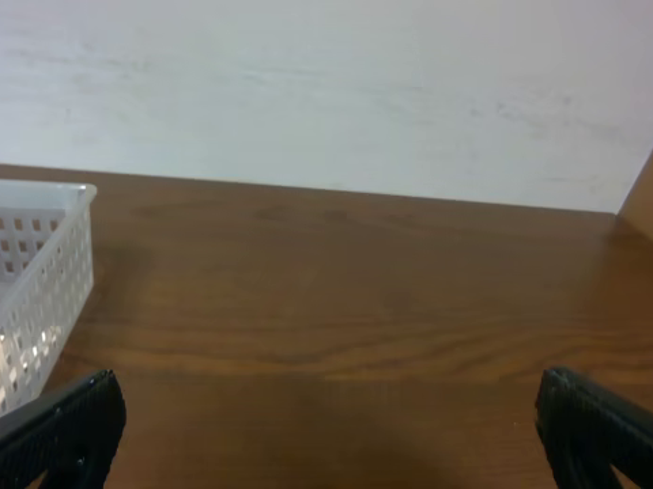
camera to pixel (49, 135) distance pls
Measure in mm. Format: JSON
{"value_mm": 555}
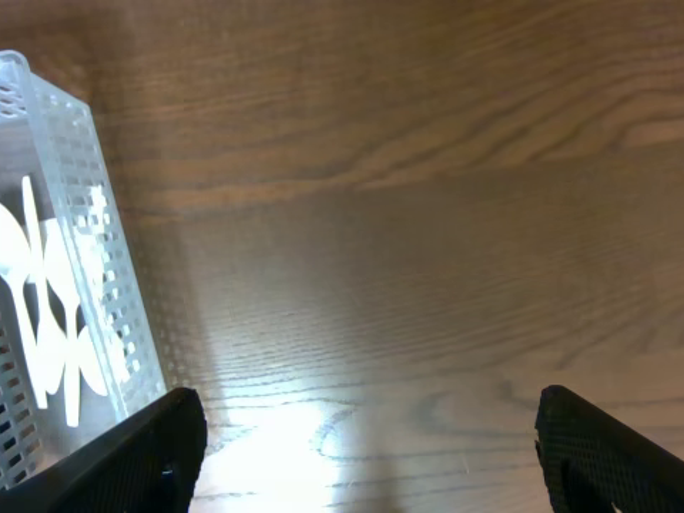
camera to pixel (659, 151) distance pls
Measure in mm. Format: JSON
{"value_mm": 371}
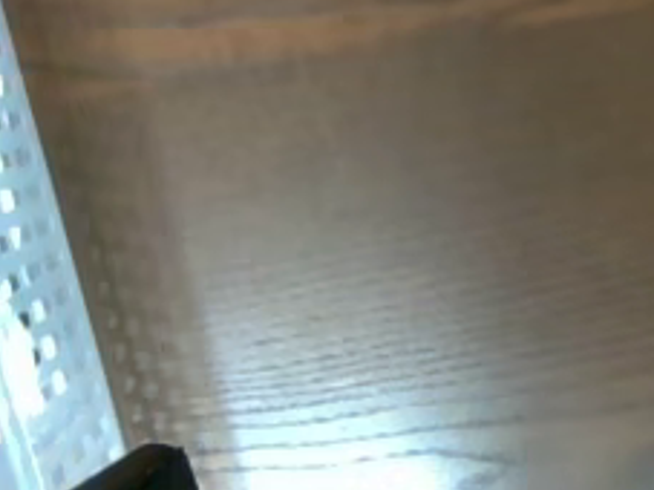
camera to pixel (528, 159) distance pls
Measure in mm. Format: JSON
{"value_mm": 367}
